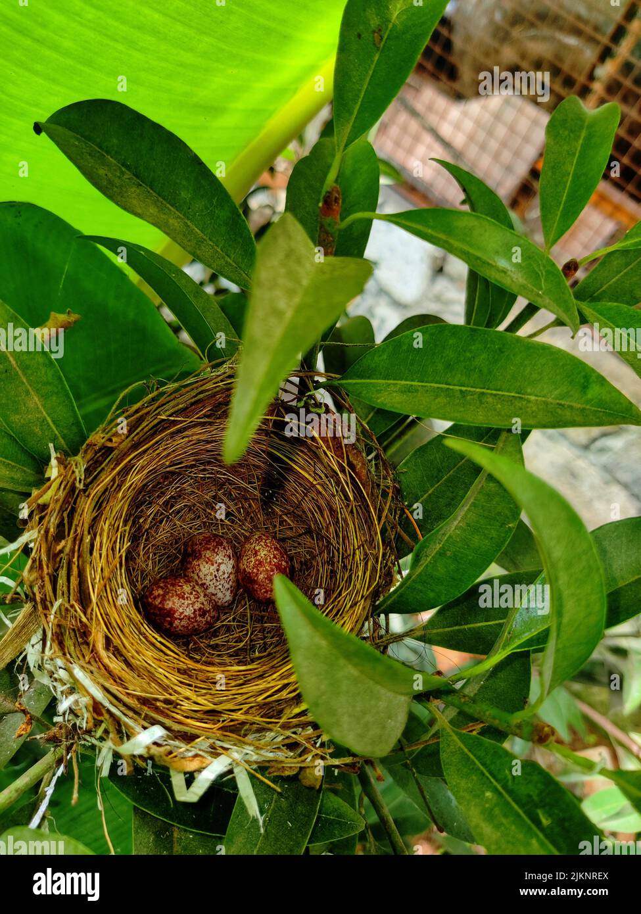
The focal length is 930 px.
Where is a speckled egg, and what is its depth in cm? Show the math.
Pixel: (178, 607)
Edges: (142, 594), (215, 620)
Apparent span = √((215 - 142)² + (620 - 594)²) = 77 px
True span ≈ 2.5 cm
Distance = focal length × true span / apparent span = 930 × 2.5 / 77 = 30.2 cm
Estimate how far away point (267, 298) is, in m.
0.146
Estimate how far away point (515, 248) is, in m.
0.186
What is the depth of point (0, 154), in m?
0.247
